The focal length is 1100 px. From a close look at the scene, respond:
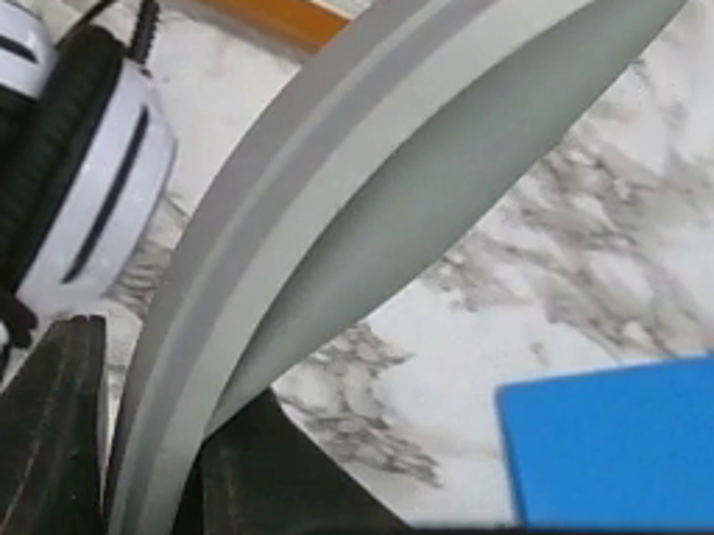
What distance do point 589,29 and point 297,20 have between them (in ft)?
1.25

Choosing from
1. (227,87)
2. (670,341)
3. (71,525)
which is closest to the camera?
(71,525)

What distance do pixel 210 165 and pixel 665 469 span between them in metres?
0.27

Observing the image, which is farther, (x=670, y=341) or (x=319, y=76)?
(x=670, y=341)

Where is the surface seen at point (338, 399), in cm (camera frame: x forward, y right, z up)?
(47.8, -0.9, -5.7)

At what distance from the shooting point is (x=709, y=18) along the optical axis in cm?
63.1

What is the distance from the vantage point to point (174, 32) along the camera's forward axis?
0.47m

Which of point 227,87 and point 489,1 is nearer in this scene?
point 489,1

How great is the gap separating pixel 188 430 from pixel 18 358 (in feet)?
0.97

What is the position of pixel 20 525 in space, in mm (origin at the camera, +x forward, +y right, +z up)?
(78, -24, -19)

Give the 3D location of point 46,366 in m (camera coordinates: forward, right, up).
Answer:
(0.118, -0.034, -0.011)

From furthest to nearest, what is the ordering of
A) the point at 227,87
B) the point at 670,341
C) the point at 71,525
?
the point at 670,341
the point at 227,87
the point at 71,525

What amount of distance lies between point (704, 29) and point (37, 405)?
58.6 cm

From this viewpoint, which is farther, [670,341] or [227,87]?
[670,341]

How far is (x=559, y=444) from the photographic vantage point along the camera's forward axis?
0.53 meters

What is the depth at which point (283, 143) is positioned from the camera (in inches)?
3.92

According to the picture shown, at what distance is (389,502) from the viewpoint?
0.48 meters

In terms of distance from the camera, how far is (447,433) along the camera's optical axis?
503 mm

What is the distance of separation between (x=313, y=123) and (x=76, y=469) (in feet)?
0.13

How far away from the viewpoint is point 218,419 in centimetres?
10.2

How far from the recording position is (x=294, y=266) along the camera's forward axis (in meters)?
0.10

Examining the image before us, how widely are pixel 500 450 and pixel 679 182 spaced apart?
0.602 ft

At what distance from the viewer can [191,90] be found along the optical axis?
466mm
